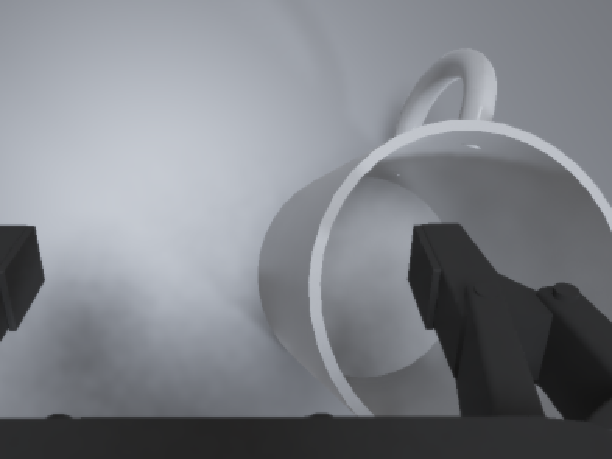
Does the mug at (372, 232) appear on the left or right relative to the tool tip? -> Right, no doubt.
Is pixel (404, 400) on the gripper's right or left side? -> Should be right.
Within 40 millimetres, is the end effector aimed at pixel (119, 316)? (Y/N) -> N
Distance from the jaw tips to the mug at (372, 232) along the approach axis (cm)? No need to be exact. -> About 11 centimetres.
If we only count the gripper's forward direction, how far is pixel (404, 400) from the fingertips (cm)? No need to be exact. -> Something like 4 centimetres.
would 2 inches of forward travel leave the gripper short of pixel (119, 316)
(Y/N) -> Y
